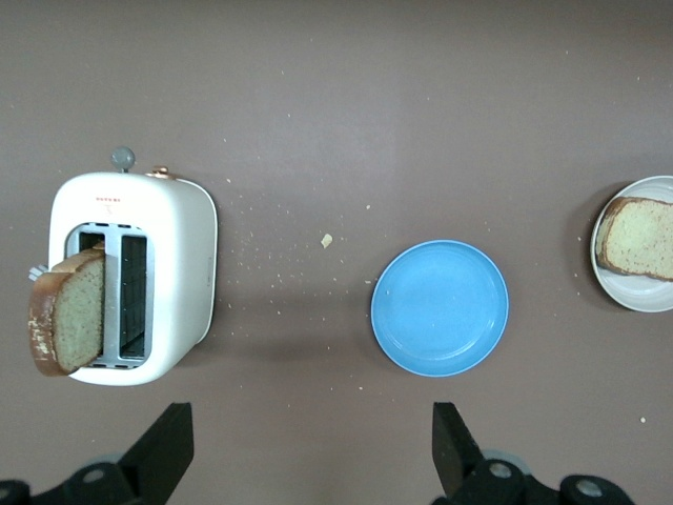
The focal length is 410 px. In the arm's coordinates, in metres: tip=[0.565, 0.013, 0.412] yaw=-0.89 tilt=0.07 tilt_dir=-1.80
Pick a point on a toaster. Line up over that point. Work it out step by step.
Toaster: pixel (155, 220)
Going straight down, the gripper lands at: (320, 258)
Gap right in the picture ≈ -0.162 m
Gap up in the picture ≈ 0.068 m
Picture right, in the arm's axes = (cos(yaw), sin(yaw)) = (cos(-0.89), sin(-0.89)) = (0.629, -0.777)
Picture up, in the arm's axes = (-sin(yaw), cos(yaw)) = (0.777, 0.629)
Move = gap right × picture right + gap up × picture up = -0.162 × (0.629, -0.777) + 0.068 × (0.777, 0.629) = (-0.049, 0.169) m
Target = tip + move = (0.565, 0.013) + (-0.049, 0.169) = (0.516, 0.182) m
Length of the move = √((-0.049)² + 0.169²) = 0.176 m
Lined up already (within 0.02 m)? 0.176 ≥ 0.02, so no
